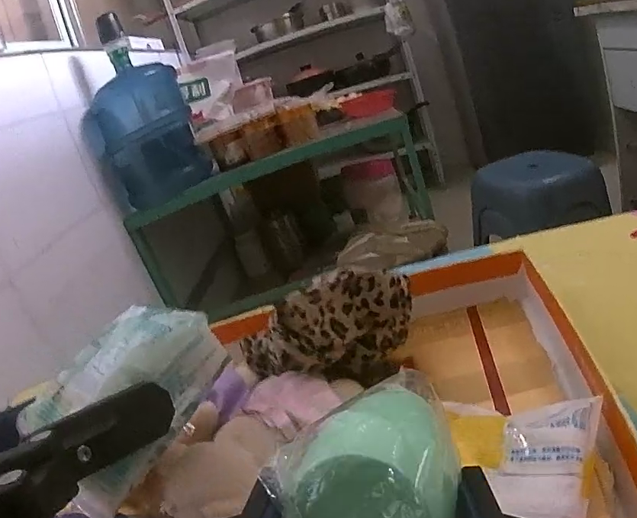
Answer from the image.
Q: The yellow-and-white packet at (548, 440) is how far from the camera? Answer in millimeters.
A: approximately 131 millimeters
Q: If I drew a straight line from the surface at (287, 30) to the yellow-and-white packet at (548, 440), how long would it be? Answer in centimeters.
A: approximately 238.1 centimeters
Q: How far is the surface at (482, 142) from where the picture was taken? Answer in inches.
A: approximately 80.9 inches
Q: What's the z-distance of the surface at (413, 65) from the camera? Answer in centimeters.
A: approximately 205.9 centimeters
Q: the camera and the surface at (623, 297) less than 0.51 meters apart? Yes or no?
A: yes
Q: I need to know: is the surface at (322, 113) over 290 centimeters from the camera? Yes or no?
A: no
